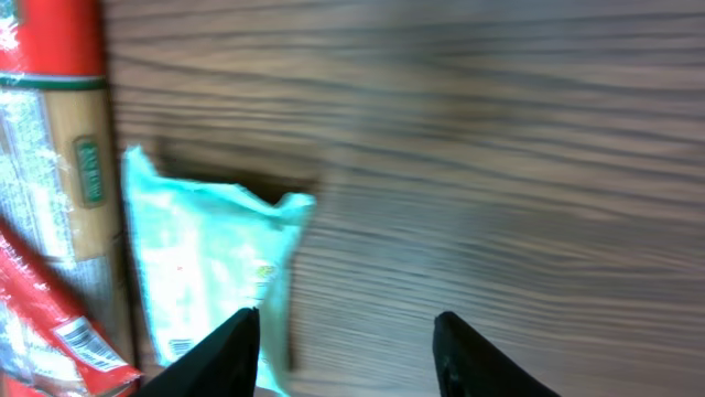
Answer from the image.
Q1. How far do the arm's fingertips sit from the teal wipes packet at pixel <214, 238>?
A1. 7.7 centimetres

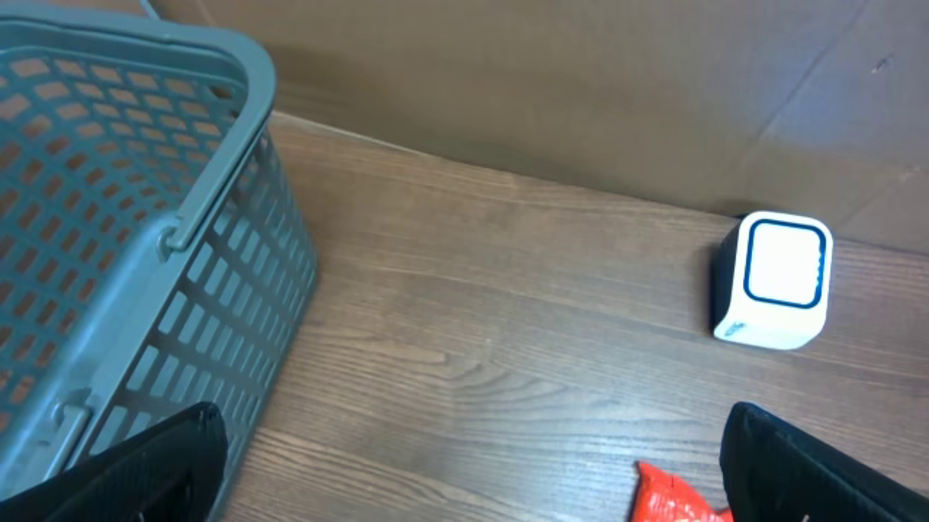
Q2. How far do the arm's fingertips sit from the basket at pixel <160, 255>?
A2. 26.2 centimetres

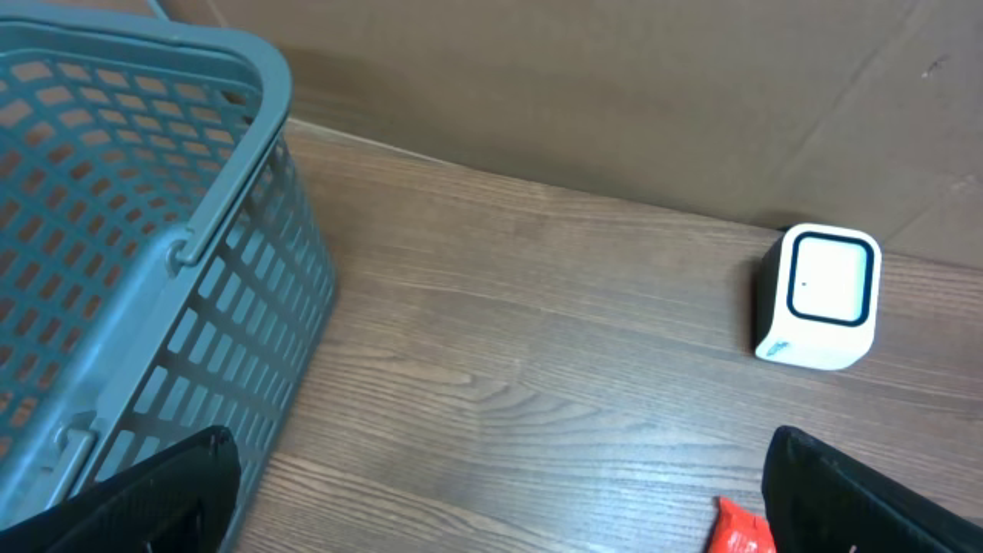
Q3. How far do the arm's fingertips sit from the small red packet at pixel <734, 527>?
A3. 44.5 centimetres

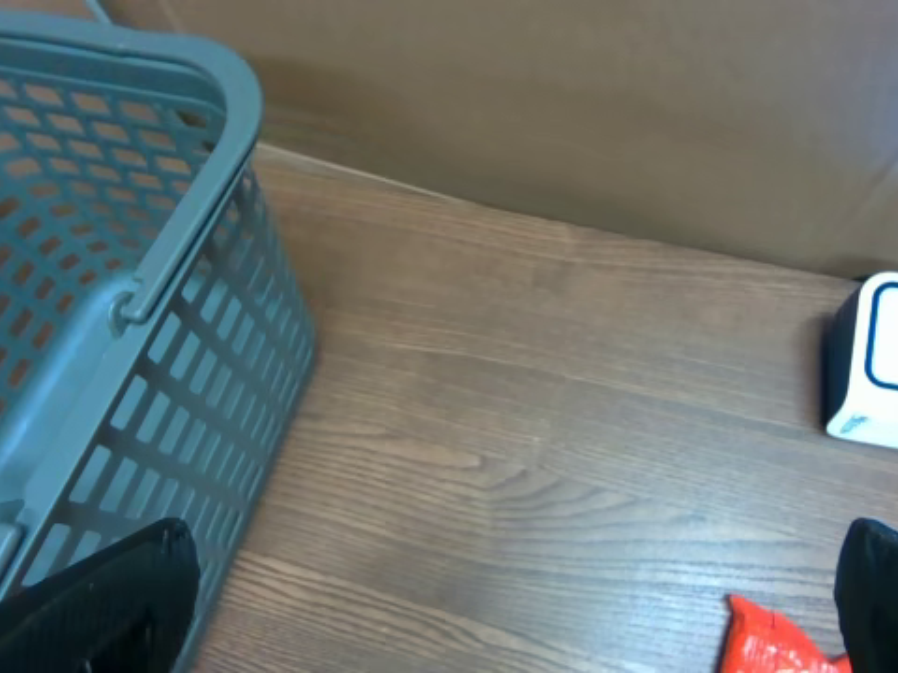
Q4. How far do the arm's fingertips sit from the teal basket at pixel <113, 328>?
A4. 26.5 centimetres

